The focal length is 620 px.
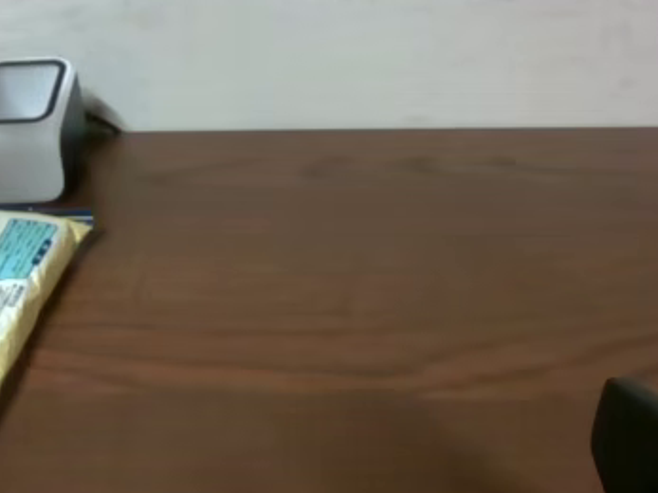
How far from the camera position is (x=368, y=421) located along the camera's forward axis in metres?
0.307

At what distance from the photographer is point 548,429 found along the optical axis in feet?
1.005

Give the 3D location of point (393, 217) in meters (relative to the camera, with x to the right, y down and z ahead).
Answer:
(0.047, -0.022, 0.468)

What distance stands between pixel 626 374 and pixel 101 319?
29.5cm

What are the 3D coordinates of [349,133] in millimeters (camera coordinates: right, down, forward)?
(19, -110, 598)

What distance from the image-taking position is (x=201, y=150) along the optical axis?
0.565m

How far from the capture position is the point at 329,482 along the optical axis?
27.8 cm

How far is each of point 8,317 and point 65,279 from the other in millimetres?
77

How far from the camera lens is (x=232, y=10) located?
1.769 feet

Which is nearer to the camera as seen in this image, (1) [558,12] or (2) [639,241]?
(2) [639,241]

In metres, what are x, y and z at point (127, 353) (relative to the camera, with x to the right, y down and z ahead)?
(-0.114, 0.061, 0.341)

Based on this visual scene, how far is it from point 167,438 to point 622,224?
351 millimetres

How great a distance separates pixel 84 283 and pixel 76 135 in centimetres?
17.6

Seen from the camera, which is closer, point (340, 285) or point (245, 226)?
point (340, 285)

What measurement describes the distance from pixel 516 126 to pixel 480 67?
72 millimetres

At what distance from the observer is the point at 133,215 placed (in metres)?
0.468

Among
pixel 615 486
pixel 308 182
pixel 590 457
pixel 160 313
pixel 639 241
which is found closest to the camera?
pixel 615 486

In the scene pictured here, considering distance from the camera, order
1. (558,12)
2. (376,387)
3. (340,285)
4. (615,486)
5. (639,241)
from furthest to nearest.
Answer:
(558,12) > (639,241) > (340,285) > (376,387) > (615,486)

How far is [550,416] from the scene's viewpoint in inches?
12.32

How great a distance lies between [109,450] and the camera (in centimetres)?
28.7

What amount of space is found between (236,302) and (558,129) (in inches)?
15.14

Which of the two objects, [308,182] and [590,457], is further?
[308,182]

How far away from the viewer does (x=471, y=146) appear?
0.573 m
